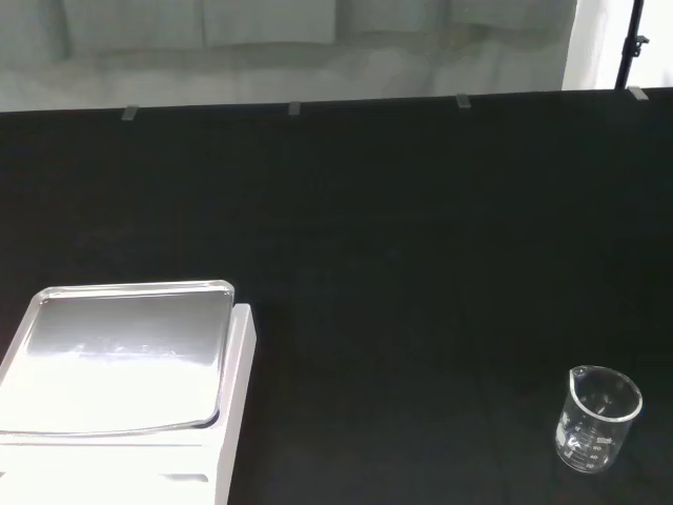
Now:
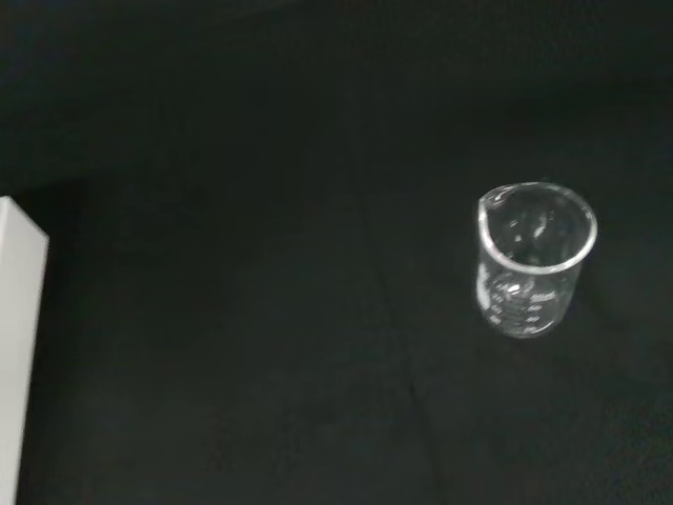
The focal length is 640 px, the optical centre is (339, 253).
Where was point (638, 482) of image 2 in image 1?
out of view
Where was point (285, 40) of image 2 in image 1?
[427, 243]
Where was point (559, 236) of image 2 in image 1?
[618, 404]
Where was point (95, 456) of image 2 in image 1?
[282, 486]
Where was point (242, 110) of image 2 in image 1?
[395, 282]
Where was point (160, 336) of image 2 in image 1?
[330, 418]
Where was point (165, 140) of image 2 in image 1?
[340, 291]
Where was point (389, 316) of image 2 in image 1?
[491, 438]
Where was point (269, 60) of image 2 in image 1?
[416, 253]
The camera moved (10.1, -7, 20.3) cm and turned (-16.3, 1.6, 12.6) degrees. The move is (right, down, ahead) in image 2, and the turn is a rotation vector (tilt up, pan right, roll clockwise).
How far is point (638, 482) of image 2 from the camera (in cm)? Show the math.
In image 1: out of view, so can't triangulate
Estimated depth: about 31.8 cm
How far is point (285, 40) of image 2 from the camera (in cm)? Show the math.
In image 1: (427, 243)
Lens distortion: small
With the camera's turn undone = (427, 243) rotated by (16.3, -1.6, -12.6) degrees = (388, 38)
Disparity in x = 388 - 285 = 103 px
Pixels from centre = 388 - 339 = 49 px
Depth = (focal length * move right - pixels from centre * move ahead) / disparity = (640 * 10.1 - 49 * 20.3) / 103 = (6464 - 994.7) / 103 = 5469.3 / 103 = 53.1 cm
